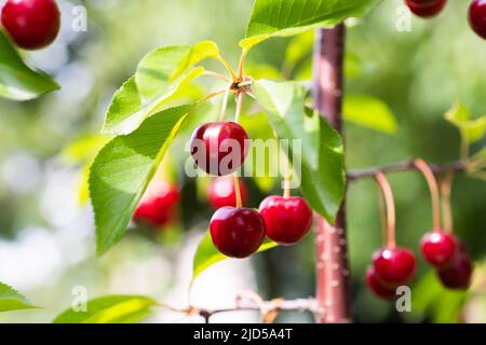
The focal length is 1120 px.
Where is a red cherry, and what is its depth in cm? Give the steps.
Position in the image: (219, 147)
Opposite edges: (191, 153), (247, 138)
Size in pixels = √((247 − 191)² + (153 − 138)²) = 58 px
True size ≈ 2.0 cm
Distance = focal length × true size ÷ size in pixels = 1120 × 2.0 ÷ 58 = 38.6 cm
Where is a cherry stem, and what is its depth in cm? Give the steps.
Position in the image: (388, 208)
Opposite edges: (381, 173), (393, 247)
Size in pixels = √((393 − 381)² + (247 − 173)²) = 75 px
True size ≈ 3.6 cm
Distance = focal length × true size ÷ size in pixels = 1120 × 3.6 ÷ 75 = 53.8 cm
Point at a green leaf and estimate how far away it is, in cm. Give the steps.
Position in the image: (129, 173)
Opposite edges: (97, 251), (171, 108)
Size in pixels = √((171 − 97)² + (251 − 108)²) = 161 px
True size ≈ 5.4 cm
Distance = focal length × true size ÷ size in pixels = 1120 × 5.4 ÷ 161 = 37.6 cm
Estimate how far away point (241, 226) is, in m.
0.397
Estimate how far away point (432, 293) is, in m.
0.690
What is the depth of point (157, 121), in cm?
38.0
